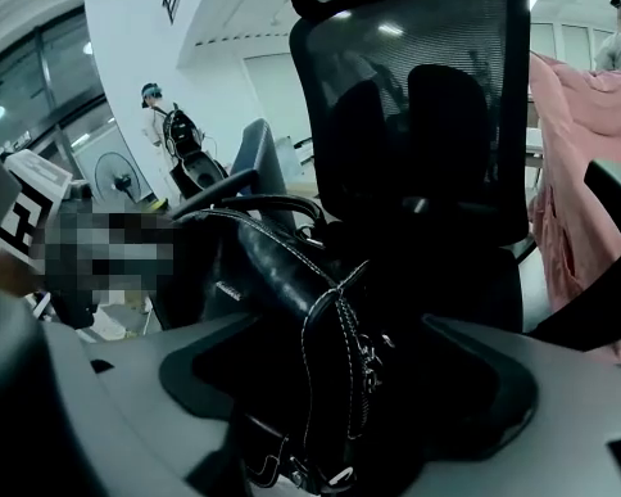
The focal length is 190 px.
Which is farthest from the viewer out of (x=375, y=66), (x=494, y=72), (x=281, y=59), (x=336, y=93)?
(x=281, y=59)

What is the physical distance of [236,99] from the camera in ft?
8.78

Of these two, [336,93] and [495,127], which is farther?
[336,93]

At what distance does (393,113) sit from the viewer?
28.1 cm

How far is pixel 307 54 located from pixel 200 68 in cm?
346.8

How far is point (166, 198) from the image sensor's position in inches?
106.48

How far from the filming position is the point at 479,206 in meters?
0.27

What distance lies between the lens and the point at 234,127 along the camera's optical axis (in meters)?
2.84

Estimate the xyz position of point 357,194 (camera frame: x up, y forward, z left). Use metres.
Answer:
(0.133, 0.455, -0.115)

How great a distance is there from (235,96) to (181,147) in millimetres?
2041

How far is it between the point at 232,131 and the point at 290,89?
148.5 centimetres

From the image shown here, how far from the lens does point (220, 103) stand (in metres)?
2.56

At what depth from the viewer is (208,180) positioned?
1.72m

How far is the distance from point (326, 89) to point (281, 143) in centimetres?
302.3

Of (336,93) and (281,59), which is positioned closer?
(336,93)

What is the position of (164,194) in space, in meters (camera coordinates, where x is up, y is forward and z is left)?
(0.765, 2.663, 2.308)

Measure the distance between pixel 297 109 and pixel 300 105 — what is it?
0.13m

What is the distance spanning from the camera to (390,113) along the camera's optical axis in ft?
0.93

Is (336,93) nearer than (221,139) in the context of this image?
Yes

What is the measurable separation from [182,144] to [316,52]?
1706 mm

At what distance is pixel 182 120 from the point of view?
138.7 centimetres

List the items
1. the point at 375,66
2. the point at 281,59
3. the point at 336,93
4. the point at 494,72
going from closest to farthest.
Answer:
the point at 494,72
the point at 375,66
the point at 336,93
the point at 281,59

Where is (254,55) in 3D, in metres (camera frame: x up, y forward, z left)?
(3.375, 2.477, 1.151)
